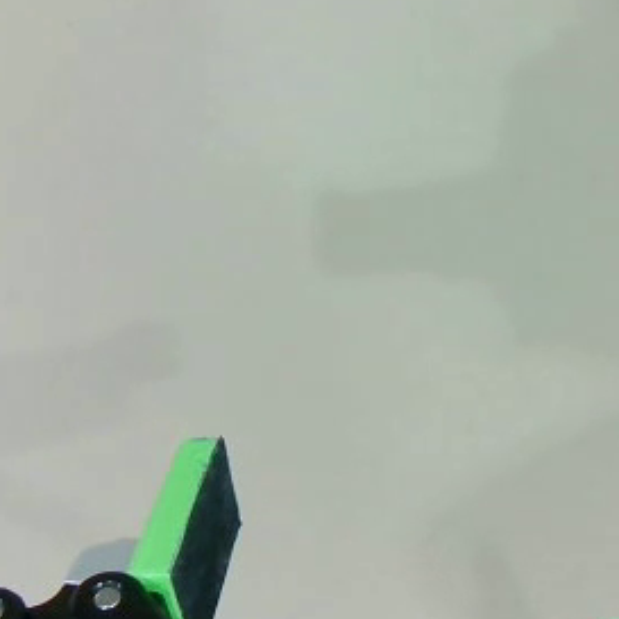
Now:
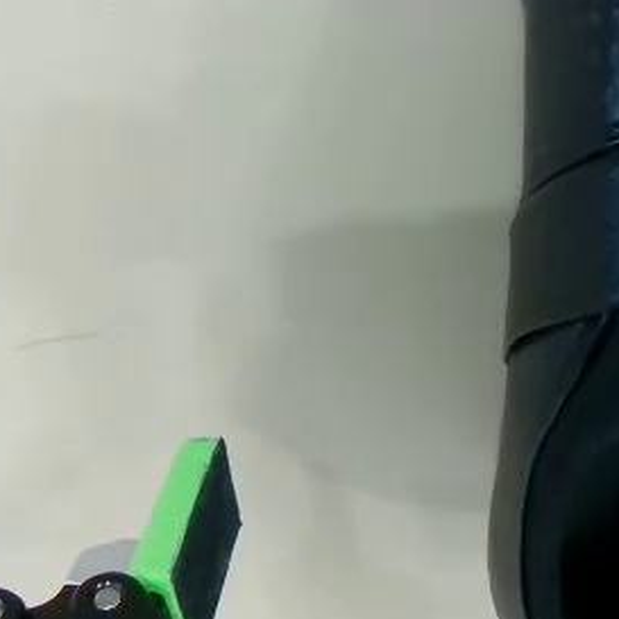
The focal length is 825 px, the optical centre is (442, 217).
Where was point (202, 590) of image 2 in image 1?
on the gripper
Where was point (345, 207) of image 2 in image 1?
out of view
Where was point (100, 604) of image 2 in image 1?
on the gripper
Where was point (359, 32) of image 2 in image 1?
out of view
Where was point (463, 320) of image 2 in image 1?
out of view
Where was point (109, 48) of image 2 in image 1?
out of view
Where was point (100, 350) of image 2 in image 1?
out of view
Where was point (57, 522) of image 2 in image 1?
[463, 23]
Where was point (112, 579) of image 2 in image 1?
on the gripper
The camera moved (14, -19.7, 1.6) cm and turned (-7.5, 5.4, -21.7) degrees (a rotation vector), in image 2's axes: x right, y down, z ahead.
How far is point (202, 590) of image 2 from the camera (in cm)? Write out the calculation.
Match in image 1: it moves with the camera, so can't triangulate
Depth ≈ 10.9 cm
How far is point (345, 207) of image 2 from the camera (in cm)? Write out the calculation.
Match in image 1: out of view, so can't triangulate
Depth ≈ 19.7 cm
